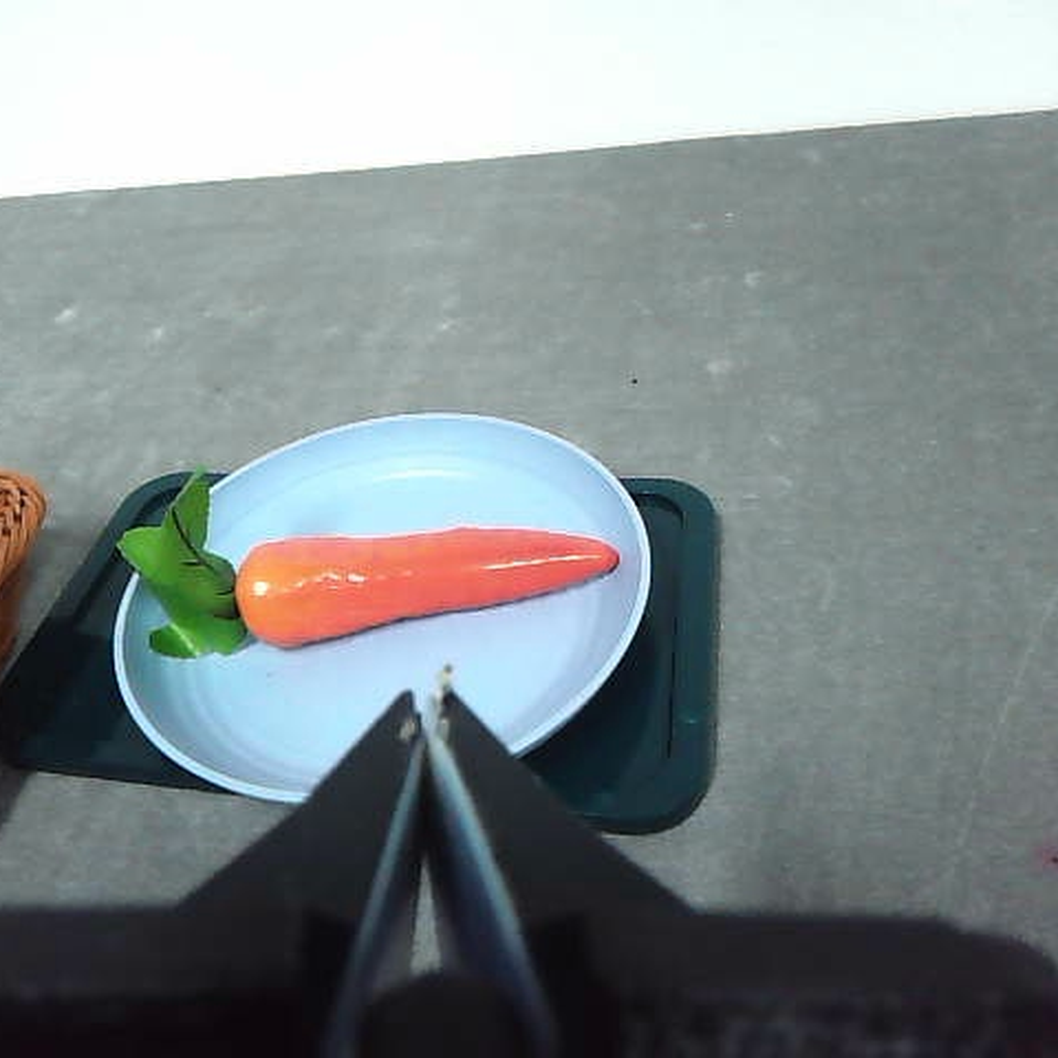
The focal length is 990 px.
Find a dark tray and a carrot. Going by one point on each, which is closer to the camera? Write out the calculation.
Dark tray: pixel (631, 761), depth ≈ 31.6 cm
Carrot: pixel (307, 589), depth ≈ 35.0 cm
Compare the depths: 31.6 < 35.0
Closer to the camera: dark tray
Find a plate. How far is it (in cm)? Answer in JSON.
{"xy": [258, 721], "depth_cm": 34.8}
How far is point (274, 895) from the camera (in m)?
0.080
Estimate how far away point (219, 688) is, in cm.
36.2
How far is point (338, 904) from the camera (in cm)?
7.8
